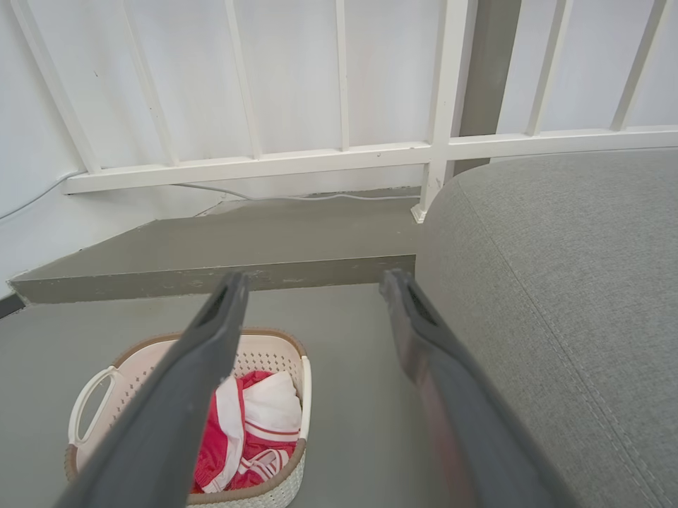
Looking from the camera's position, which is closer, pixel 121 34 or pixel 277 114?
pixel 121 34

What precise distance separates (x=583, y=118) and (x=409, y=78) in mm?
407

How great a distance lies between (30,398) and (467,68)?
3.945ft

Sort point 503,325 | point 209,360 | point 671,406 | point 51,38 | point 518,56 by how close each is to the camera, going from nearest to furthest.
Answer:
1. point 209,360
2. point 671,406
3. point 503,325
4. point 51,38
5. point 518,56

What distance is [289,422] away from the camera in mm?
473

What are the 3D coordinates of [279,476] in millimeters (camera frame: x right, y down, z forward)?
(-59, 223, 340)

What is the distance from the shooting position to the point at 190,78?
83.8cm

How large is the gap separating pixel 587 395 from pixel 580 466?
0.042m

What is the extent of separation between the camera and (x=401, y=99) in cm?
92.0

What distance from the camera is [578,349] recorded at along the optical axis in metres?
0.250

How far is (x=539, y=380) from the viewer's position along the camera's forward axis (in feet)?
0.843

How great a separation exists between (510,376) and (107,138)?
914 millimetres

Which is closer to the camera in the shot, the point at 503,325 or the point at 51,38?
the point at 503,325

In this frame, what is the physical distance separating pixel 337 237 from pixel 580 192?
500mm

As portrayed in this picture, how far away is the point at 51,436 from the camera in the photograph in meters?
0.509

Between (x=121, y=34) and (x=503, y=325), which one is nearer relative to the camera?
(x=503, y=325)

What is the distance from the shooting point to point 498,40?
82.2 centimetres

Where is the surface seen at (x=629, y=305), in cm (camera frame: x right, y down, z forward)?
(20.5, 3.6, 25.7)

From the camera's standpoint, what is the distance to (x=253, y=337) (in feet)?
1.645

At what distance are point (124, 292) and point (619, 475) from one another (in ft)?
2.812

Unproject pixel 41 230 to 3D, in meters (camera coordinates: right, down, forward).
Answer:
(-0.691, -0.055, 0.728)

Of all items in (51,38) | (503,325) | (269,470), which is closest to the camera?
(503,325)

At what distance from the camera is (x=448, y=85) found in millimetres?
683
